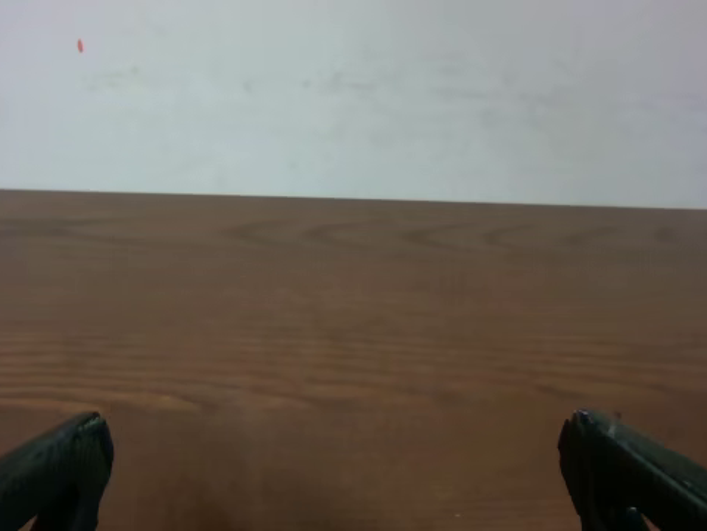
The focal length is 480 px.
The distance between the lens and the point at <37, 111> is 0.533 meters.
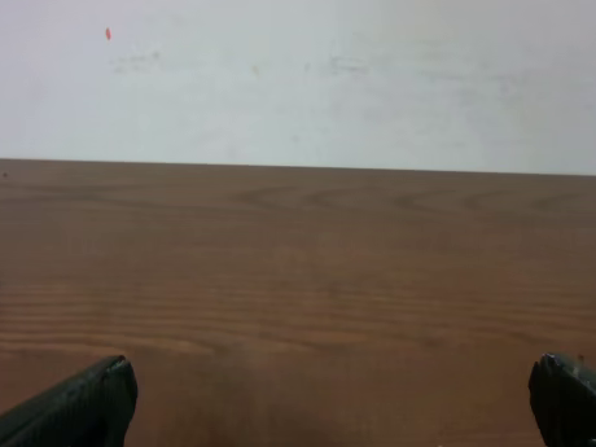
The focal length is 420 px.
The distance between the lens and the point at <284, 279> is 0.400 meters.
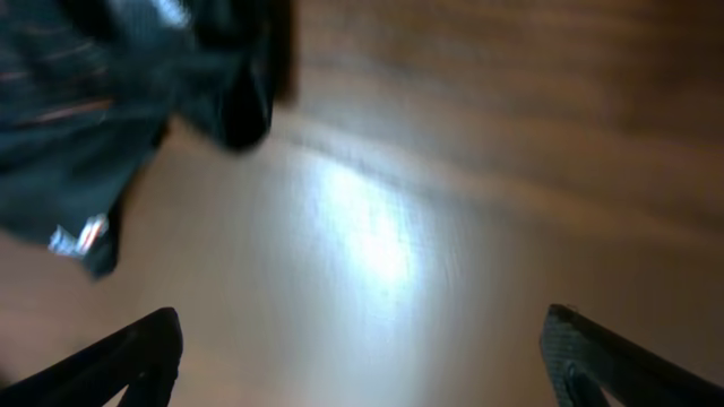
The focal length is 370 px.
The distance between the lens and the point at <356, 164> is 0.170 meters.
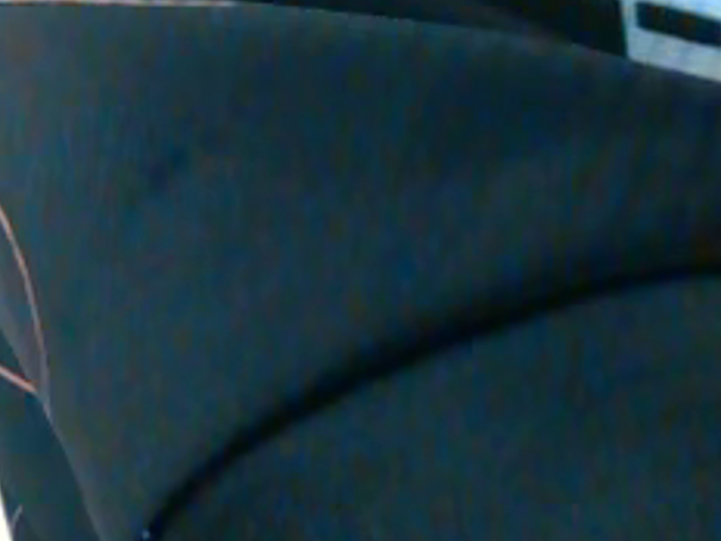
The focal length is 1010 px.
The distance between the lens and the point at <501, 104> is 0.095 meters.
